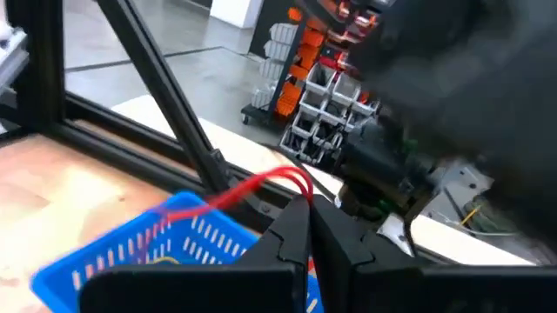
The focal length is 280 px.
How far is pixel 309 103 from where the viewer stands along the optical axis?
1843mm

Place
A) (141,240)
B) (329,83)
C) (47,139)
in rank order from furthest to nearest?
(329,83) → (47,139) → (141,240)

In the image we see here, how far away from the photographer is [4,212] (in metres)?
0.208

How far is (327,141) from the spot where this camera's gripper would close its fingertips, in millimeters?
1713

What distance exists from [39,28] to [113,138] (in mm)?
117

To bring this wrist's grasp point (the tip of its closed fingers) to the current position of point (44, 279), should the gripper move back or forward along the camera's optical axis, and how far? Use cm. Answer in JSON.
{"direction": "forward", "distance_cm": 1.9}

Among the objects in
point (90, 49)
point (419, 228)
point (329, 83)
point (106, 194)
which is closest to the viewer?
point (106, 194)

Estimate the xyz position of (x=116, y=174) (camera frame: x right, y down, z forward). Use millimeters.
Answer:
(-163, 17, 277)

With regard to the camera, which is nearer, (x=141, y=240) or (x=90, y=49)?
(x=141, y=240)

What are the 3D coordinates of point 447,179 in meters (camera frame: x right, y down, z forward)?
(0.140, 0.018, 0.233)

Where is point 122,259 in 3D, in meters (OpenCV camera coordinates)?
(-0.097, 0.063, 0.172)

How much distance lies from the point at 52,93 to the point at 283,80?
6.440 ft

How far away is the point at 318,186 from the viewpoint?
375mm

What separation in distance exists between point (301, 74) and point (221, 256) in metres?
2.020

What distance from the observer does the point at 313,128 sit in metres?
1.792

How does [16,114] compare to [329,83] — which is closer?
[16,114]

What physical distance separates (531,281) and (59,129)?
0.373 m

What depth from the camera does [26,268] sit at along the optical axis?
183mm

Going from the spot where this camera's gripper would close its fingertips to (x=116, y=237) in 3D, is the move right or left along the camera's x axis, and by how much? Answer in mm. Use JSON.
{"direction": "left", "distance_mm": 108}

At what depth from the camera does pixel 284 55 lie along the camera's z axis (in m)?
2.201

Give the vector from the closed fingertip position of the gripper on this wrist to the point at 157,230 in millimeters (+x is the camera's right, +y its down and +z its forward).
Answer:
(-98, 34, 89)

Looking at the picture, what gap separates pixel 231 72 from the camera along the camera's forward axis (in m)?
2.957

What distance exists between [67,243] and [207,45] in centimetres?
352.5

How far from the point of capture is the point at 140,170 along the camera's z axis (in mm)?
285

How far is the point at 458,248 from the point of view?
0.376 metres

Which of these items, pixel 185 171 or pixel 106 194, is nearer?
pixel 106 194

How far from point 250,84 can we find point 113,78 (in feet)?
3.990
